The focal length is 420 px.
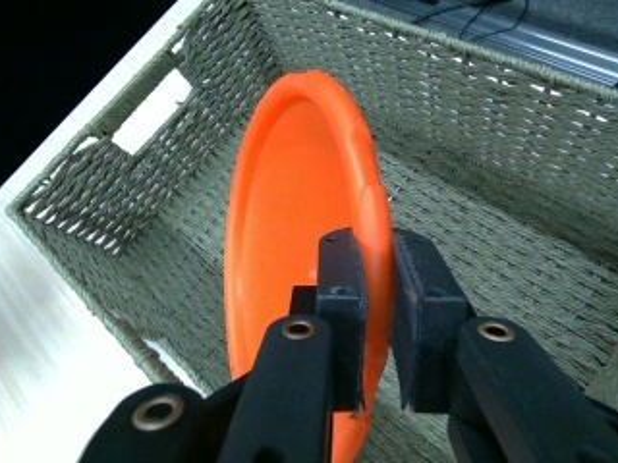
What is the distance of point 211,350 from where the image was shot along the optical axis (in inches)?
13.58

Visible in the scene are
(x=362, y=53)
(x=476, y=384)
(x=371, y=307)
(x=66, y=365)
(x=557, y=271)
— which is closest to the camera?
(x=476, y=384)

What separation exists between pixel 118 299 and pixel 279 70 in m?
0.272

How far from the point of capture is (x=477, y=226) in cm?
31.6

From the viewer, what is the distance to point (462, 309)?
0.237 feet

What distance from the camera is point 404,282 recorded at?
82 millimetres

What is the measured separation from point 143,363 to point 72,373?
0.213 meters

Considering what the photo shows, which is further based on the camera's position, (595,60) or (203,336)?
(595,60)

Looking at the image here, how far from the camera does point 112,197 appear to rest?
37.3cm

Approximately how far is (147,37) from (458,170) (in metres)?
0.447

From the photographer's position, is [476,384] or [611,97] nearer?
[476,384]

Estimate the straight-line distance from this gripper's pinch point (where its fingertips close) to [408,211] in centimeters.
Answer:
23.7

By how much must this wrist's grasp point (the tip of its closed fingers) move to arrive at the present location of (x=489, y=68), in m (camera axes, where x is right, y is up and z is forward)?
(0.093, 0.103, 0.131)

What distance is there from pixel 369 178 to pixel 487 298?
0.777 ft

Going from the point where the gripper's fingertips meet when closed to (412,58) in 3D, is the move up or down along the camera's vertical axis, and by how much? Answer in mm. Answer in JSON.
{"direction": "up", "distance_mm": 124}

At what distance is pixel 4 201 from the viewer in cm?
52.0

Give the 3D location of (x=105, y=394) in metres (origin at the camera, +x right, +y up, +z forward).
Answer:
(-0.175, -0.141, 0.370)

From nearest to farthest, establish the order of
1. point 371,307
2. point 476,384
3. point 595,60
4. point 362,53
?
point 476,384, point 371,307, point 362,53, point 595,60

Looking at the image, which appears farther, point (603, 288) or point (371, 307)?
point (603, 288)

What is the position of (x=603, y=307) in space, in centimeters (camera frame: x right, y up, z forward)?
(19.6, -5.1, 26.8)

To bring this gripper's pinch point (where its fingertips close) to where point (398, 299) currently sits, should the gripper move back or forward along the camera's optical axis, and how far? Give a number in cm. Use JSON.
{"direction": "back", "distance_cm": 2.8}

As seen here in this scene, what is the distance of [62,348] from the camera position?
405mm

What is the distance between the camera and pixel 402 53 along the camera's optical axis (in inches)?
11.16

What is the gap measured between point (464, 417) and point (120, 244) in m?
0.393

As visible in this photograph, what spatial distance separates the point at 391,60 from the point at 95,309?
256 millimetres

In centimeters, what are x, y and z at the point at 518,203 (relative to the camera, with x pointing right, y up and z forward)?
(16.0, 2.1, 31.1)

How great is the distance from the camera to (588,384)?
254mm
